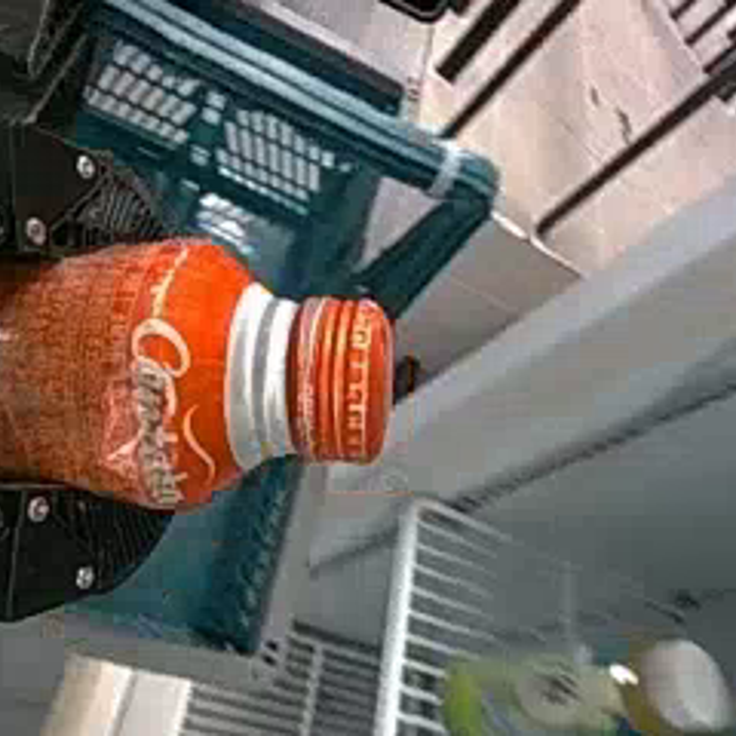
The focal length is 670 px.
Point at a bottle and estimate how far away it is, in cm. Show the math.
Position in the image: (111, 372)
Edges: (108, 249), (108, 495)
Apparent size = 495 - 249 = 246 px
True size ≈ 5.4 cm
Depth = focal length * true size / apparent size = 670 * 5.4 / 246 = 14.7 cm
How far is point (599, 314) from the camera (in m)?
0.353
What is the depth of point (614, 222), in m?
1.548
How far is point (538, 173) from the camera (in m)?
1.462
